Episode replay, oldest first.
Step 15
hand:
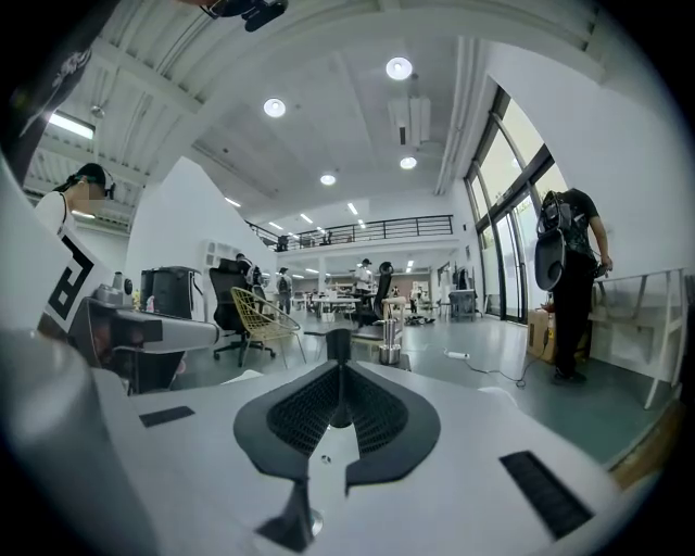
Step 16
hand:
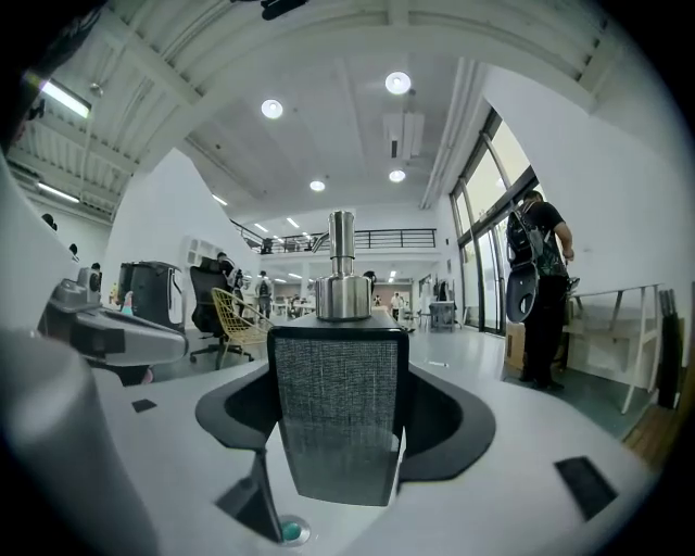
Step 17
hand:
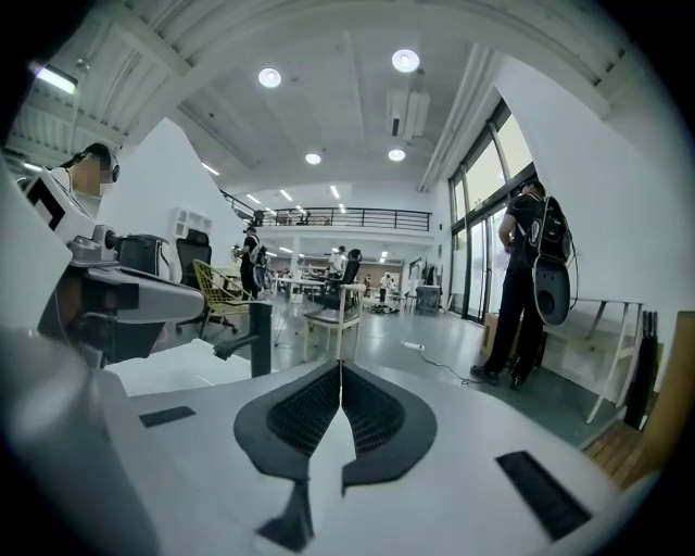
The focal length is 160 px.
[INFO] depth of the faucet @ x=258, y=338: 0.3 m.
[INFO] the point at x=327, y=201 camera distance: 6.4 m.
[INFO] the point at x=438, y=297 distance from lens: 4.1 m.
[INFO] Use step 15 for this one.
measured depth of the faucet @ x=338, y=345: 0.2 m.
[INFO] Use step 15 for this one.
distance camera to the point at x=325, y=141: 4.2 m.
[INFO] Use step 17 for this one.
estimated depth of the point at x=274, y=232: 6.2 m.
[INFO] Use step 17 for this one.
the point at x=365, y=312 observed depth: 3.8 m.
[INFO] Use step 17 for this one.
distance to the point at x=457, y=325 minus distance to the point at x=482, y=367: 1.7 m.
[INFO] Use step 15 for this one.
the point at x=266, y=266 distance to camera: 4.8 m.
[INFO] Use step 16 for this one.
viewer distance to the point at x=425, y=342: 2.7 m.
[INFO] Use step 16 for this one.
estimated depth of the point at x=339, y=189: 6.1 m.
